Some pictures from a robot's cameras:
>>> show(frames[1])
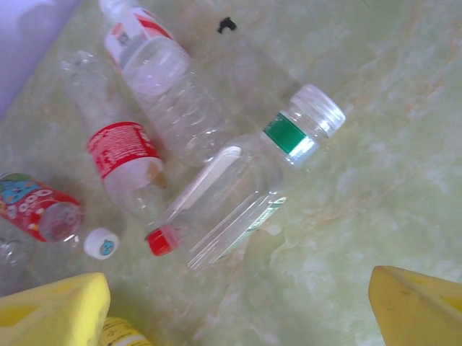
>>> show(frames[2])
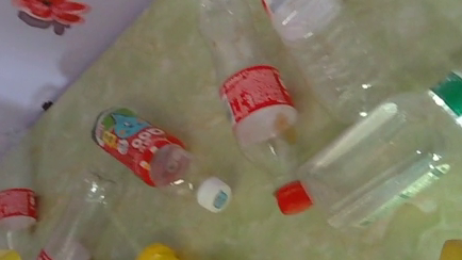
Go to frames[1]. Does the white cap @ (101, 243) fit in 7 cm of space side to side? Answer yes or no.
yes
